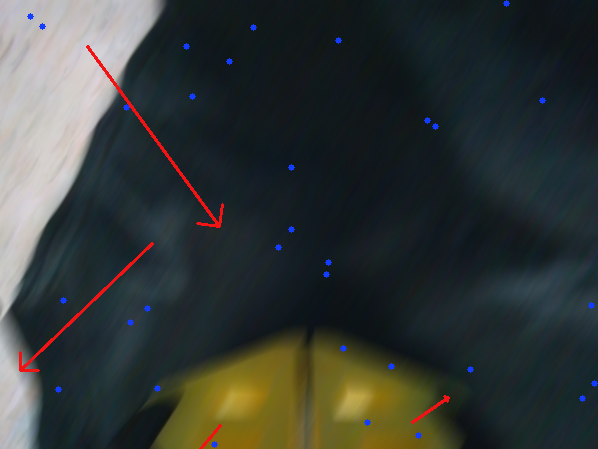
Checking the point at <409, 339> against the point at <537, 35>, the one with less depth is the point at <537, 35>.
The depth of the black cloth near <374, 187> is 11.4 cm.
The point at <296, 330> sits 13.5 cm from the camera.
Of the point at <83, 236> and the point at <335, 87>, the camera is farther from the point at <83, 236>.
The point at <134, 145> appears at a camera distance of 12.9 cm.
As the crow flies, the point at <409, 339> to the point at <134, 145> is 11.8 cm.
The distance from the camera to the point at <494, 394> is 12.3 cm.
